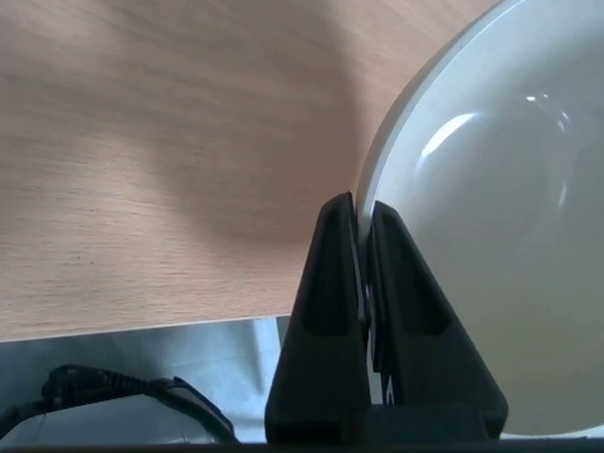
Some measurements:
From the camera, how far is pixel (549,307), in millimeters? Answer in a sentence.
The z-distance from the camera to pixel (549,307) is 171 mm.
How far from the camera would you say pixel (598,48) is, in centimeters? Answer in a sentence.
The z-distance from the camera to pixel (598,48) is 13.6 cm.
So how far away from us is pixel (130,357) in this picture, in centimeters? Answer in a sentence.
The distance between the lens and pixel (130,357) is 85.4 cm.
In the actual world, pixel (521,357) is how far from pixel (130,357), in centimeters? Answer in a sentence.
As the crow flies, pixel (521,357) to pixel (130,357) is 84.7 cm.
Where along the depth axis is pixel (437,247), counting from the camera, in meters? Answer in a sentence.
Seen from the camera, pixel (437,247) lies at a depth of 0.162 m.
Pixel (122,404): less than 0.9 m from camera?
yes
